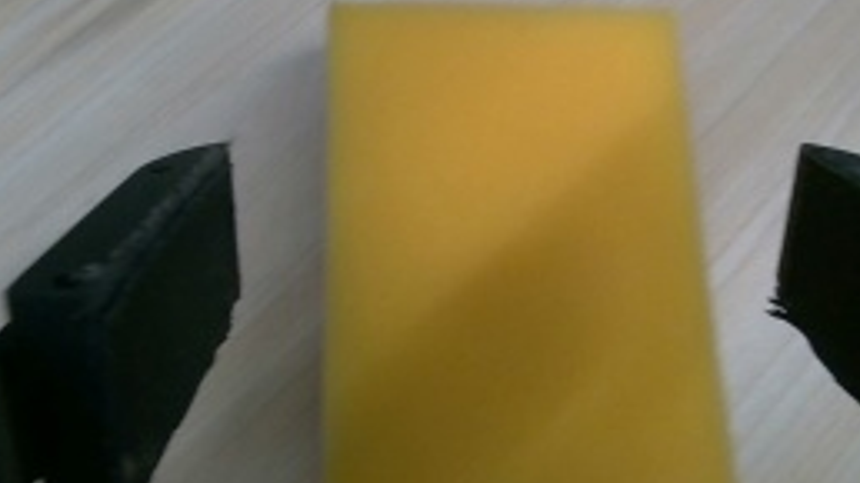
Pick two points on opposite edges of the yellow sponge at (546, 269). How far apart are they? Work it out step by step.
True size ≈ 6.5 cm
Edge pixels: (331, 269), (701, 269)
Apparent size = 701 − 331 = 370 px
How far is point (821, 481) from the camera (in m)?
0.156
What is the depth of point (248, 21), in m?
0.167
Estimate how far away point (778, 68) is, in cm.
18.0
